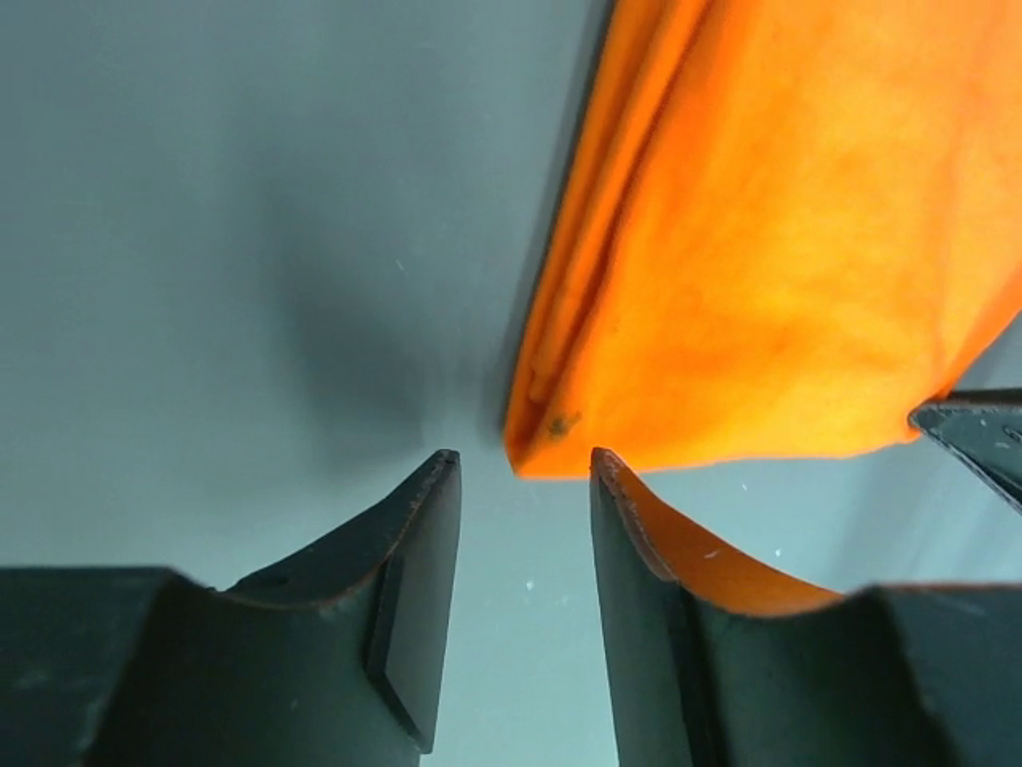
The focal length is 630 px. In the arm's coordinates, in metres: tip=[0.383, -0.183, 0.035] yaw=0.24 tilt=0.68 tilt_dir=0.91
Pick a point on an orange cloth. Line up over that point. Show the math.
Orange cloth: at (786, 254)
Spot straight below the gripper: (483, 429)
Gap right in the picture ≈ 0.098 m
Gap up in the picture ≈ 0.035 m
Picture right, in the arm's axes = (cos(yaw), sin(yaw)) = (cos(0.24), sin(0.24)) = (0.971, 0.238)
Picture up, in the arm's axes = (-sin(yaw), cos(yaw)) = (-0.238, 0.971)
Move = gap right × picture right + gap up × picture up = 0.098 × (0.971, 0.238) + 0.035 × (-0.238, 0.971) = (0.087, 0.057) m
Goal = tip + move = (0.383, -0.183) + (0.087, 0.057) = (0.470, -0.126) m
Distance to move = √(0.087² + 0.057²) = 0.104 m
Lined up to begin with (within 0.02 m)? 0.104 ≥ 0.02, so no
